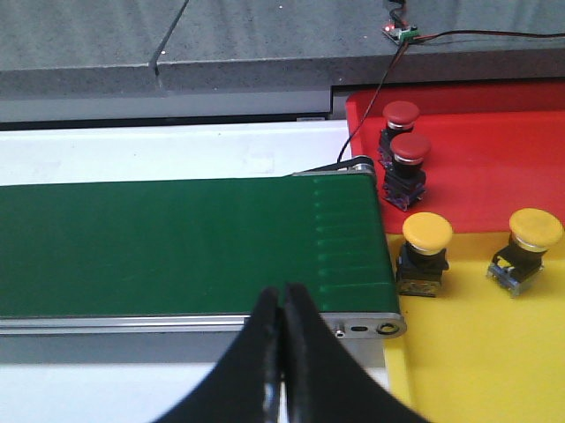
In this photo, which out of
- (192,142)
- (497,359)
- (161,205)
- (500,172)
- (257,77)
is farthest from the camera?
(192,142)

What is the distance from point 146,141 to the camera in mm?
590

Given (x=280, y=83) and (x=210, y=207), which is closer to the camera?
(x=210, y=207)

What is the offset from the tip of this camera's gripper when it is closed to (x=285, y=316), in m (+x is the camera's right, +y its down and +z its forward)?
(-0.002, -0.007, -0.021)

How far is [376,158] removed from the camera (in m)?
0.52

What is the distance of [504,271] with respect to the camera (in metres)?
0.36

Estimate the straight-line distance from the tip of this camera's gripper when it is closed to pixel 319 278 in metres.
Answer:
0.21

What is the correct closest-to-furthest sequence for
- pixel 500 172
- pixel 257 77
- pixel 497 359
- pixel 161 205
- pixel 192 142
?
pixel 497 359 → pixel 161 205 → pixel 500 172 → pixel 257 77 → pixel 192 142

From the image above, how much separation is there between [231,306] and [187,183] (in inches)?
5.69

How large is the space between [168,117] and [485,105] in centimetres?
42.5

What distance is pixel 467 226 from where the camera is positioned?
15.76 inches

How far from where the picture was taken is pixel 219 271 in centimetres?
33.7

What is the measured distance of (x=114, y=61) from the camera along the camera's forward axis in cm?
55.2

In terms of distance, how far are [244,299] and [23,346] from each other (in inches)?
8.48

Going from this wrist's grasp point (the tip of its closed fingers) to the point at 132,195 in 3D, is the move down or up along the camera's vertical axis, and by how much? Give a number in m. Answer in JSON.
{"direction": "up", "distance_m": 0.038}

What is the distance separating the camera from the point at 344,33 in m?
0.57

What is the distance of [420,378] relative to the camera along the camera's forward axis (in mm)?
334

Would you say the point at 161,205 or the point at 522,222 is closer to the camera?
the point at 522,222

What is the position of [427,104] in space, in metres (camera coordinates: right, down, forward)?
(0.192, -0.126, 0.567)

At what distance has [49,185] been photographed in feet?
1.39

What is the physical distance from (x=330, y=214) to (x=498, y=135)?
0.29m

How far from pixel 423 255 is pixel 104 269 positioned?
0.25 metres

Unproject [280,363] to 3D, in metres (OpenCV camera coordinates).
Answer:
(0.000, 0.033, 0.089)

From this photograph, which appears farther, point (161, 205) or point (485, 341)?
point (161, 205)

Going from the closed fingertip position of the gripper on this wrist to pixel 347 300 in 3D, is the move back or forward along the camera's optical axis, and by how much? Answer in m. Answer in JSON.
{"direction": "forward", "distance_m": 0.194}

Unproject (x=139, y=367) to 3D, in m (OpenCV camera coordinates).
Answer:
(-0.115, 0.136, 0.360)

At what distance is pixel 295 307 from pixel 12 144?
64.1 cm
